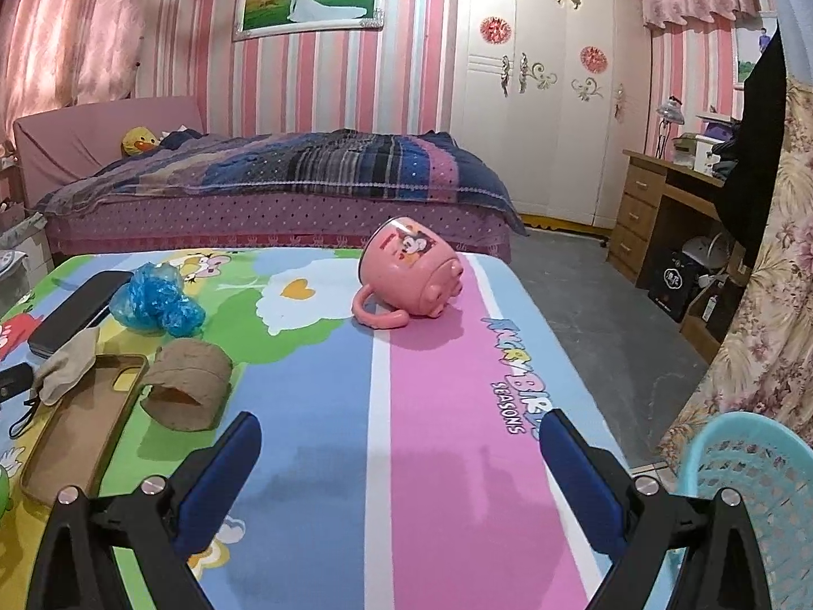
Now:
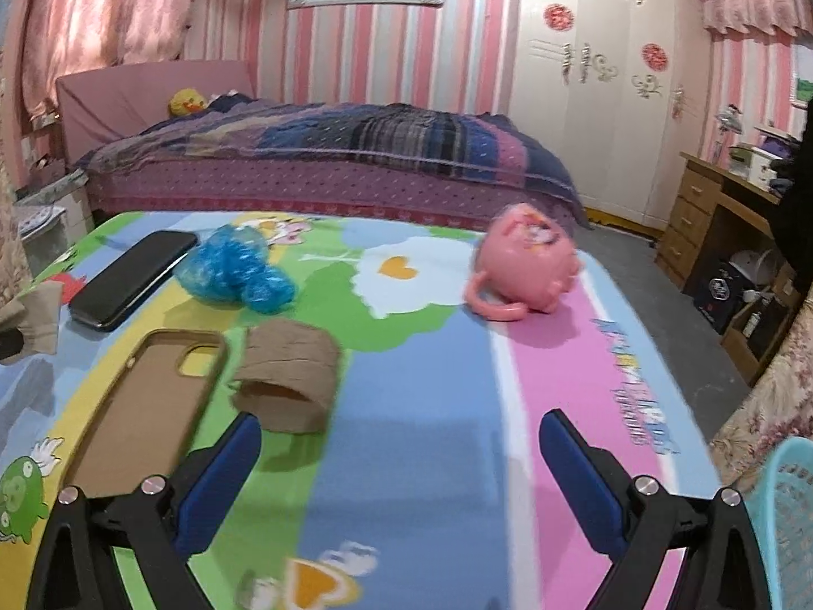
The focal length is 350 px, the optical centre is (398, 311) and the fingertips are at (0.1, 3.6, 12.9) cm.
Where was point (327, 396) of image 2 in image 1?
[211, 397]
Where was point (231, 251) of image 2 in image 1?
[151, 285]
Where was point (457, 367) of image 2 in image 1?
[334, 372]
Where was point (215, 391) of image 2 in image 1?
[136, 402]
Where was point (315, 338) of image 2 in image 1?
[206, 352]
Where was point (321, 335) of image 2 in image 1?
[212, 349]
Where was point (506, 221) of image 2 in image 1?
[383, 235]
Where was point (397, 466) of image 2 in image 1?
[269, 455]
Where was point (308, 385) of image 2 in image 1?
[194, 388]
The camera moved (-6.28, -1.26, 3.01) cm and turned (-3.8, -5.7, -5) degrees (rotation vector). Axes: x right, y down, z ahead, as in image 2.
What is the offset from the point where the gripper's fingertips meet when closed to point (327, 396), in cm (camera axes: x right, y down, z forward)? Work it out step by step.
Match in image 1: (211, 397)
Lens distortion: too large to triangulate
Depth ≈ 16.6 cm
Right of the camera ≈ -3.5 cm
Down from the camera ≈ 4.2 cm
From the fingertips = (right, down, depth) − fingertips = (-3.5, 4.2, 16.6) − (0.1, 3.6, 12.9) = (-3.6, 0.6, 3.7) cm
Between the fingers? no
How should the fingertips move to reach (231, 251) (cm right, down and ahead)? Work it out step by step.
Match in image 1: (151, 285)
Lens distortion: too large to triangulate
Depth ≈ 23.5 cm
Right of the camera ≈ -12.3 cm
Down from the camera ≈ -4.4 cm
From the fingertips = (right, down, depth) − fingertips = (-12.3, -4.4, 23.5) − (0.1, 3.6, 12.9) = (-12.4, -8.0, 10.6) cm
Between the fingers? no
